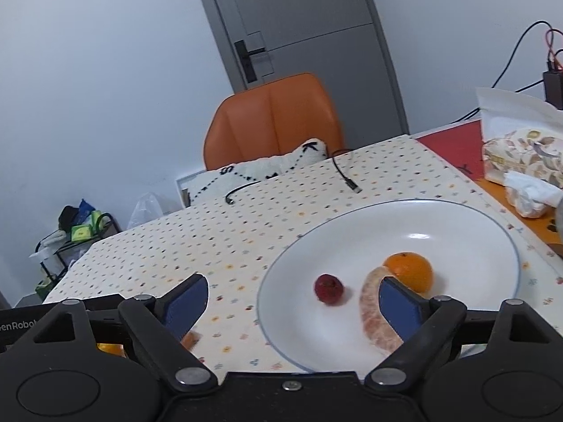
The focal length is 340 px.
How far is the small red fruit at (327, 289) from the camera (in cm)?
27.9
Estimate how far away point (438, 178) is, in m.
0.419
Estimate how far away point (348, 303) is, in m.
0.269
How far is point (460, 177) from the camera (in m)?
0.393
